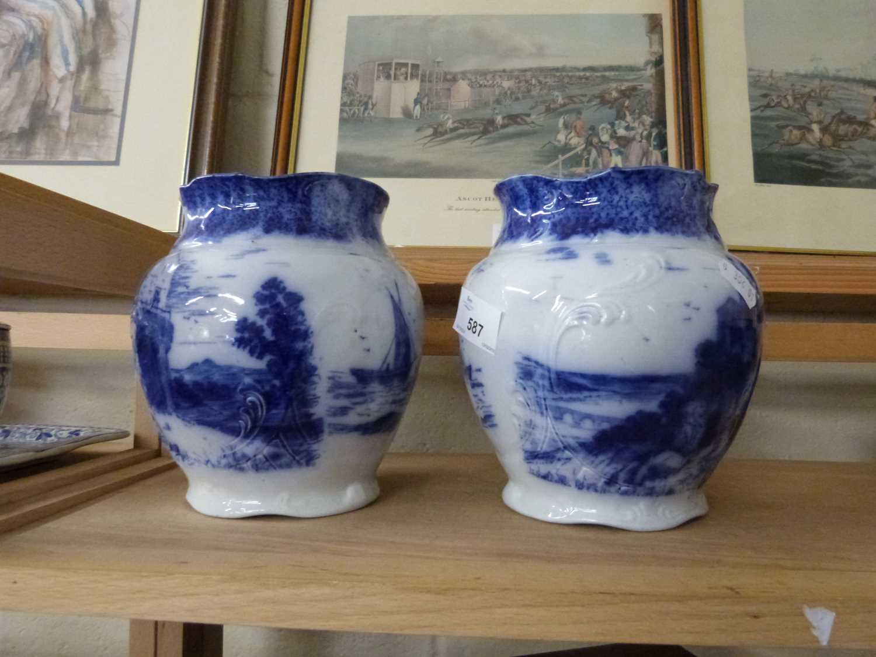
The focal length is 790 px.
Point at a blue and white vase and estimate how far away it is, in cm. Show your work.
Location: (612, 345)
Edges: (609, 524), (618, 169)
Span in pixels = √((618 - 609)² + (524 - 169)²) = 355 px
True span ≈ 23.0 cm
Distance = focal length × true span / span in pixels = 790 × 23.0 / 355 = 51.2 cm
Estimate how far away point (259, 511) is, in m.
0.53
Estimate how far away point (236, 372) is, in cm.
50.2
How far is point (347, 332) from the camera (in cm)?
51.5
